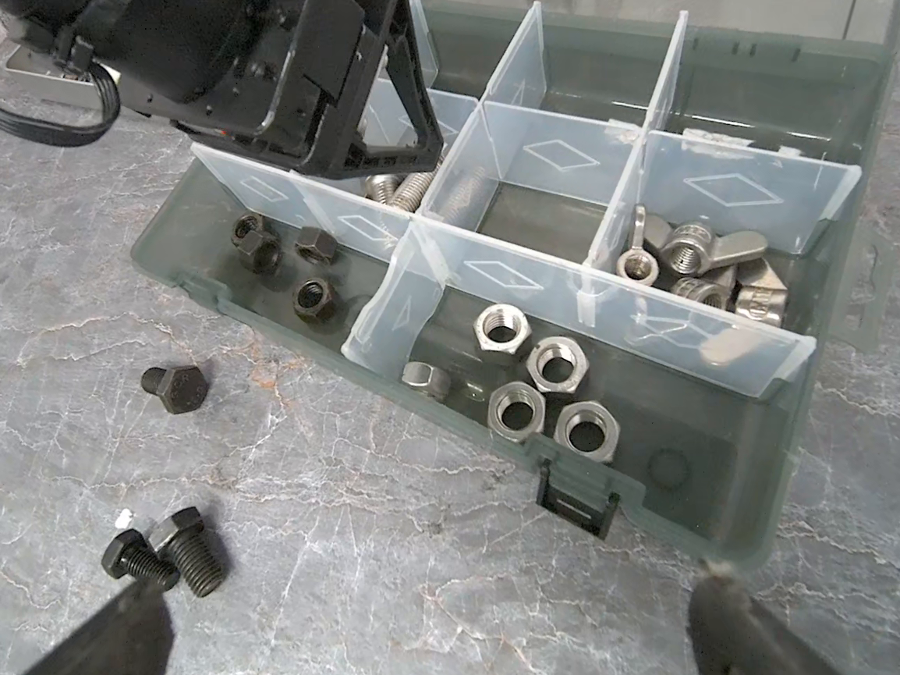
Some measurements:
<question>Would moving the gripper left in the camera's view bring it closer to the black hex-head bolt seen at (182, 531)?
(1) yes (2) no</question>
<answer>1</answer>
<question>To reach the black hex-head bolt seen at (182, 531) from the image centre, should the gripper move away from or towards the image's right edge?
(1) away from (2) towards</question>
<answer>1</answer>
